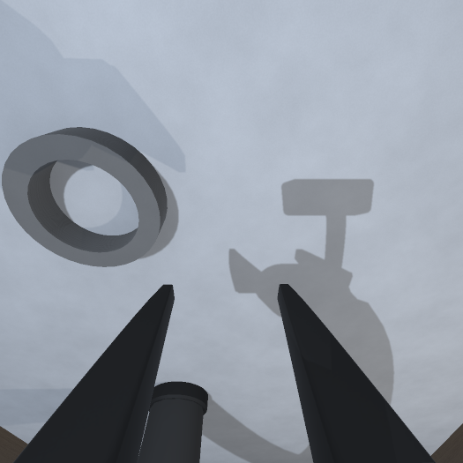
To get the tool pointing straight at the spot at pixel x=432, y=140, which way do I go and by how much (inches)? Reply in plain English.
To aim the arm at the spot at pixel x=432, y=140, jog it 5.9 inches to the right and 2.4 inches up.
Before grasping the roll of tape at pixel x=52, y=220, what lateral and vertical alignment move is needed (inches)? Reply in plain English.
Depth aside, aligning with the roll of tape needs a move of 5.4 inches to the left and 0.1 inches up.
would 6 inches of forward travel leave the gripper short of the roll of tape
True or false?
false
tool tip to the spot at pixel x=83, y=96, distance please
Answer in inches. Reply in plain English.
The straight-line distance between the gripper tips and the spot at pixel x=83, y=96 is 6.1 inches.
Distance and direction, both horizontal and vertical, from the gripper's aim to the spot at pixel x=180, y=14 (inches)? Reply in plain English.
Pointing the fingers straight at the spot at pixel x=180, y=14 calls for a shift of 1.0 inches to the left and 5.1 inches up.
